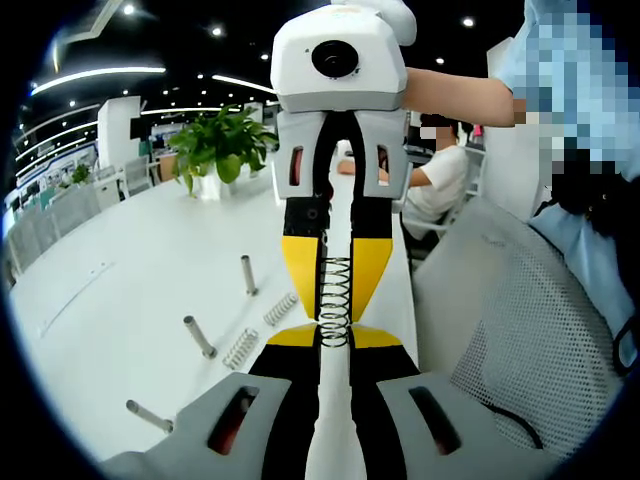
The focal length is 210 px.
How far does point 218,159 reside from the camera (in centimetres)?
52.2

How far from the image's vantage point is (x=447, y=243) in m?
0.27

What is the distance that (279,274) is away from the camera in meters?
0.31

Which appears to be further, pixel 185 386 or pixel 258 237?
pixel 258 237

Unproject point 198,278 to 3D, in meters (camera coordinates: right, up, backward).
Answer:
(-0.205, -0.070, -0.282)

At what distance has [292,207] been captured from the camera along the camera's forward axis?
0.386ft

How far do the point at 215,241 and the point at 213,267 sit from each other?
0.307 ft

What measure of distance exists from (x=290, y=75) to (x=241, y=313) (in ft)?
0.82

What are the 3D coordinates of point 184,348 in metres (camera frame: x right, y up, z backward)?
(-0.162, -0.129, -0.170)

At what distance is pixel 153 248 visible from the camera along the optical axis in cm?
33.8

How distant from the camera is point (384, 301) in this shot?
268 mm

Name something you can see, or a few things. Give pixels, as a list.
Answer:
- spring (335, 291)

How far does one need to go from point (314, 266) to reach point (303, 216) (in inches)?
1.11

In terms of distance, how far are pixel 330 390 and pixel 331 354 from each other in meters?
0.04

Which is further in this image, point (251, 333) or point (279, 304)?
point (279, 304)

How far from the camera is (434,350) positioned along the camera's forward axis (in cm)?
19.8

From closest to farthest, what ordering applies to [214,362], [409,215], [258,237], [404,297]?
[214,362] → [404,297] → [258,237] → [409,215]

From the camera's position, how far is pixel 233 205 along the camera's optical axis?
1.869ft
